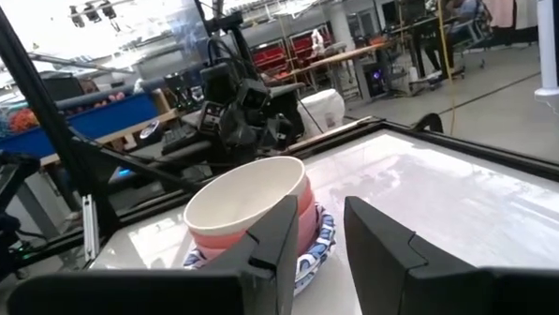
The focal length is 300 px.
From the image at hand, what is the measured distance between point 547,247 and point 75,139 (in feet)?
2.661

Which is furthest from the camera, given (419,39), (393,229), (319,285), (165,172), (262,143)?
(419,39)

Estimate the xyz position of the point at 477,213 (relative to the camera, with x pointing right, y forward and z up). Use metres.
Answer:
(0.237, 0.352, -0.067)

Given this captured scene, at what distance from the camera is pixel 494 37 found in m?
4.131

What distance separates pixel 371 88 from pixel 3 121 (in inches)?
150.99

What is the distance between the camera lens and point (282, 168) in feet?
1.312

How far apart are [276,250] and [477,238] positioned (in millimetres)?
336

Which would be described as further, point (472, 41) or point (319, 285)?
point (472, 41)

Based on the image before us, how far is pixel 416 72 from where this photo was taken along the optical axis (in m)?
4.077

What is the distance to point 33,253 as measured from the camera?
79.6 cm

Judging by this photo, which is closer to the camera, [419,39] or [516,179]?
[516,179]

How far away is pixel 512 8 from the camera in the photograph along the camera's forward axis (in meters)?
3.936

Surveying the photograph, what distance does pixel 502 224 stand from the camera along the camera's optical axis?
32.3 cm

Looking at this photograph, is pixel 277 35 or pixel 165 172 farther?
pixel 277 35

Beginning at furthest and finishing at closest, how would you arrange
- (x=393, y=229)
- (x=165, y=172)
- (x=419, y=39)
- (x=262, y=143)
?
(x=419, y=39) > (x=165, y=172) > (x=262, y=143) > (x=393, y=229)

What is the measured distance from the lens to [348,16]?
4.228 m

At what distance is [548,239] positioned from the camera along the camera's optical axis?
0.937 feet

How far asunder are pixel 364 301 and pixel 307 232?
0.803 feet

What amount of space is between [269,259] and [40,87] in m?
0.752

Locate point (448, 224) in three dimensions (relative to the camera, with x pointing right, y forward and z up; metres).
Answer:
(0.201, 0.351, -0.079)

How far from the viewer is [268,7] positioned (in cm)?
417.8

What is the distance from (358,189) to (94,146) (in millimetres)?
592

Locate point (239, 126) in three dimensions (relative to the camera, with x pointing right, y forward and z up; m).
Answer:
(-0.071, 0.543, 0.056)
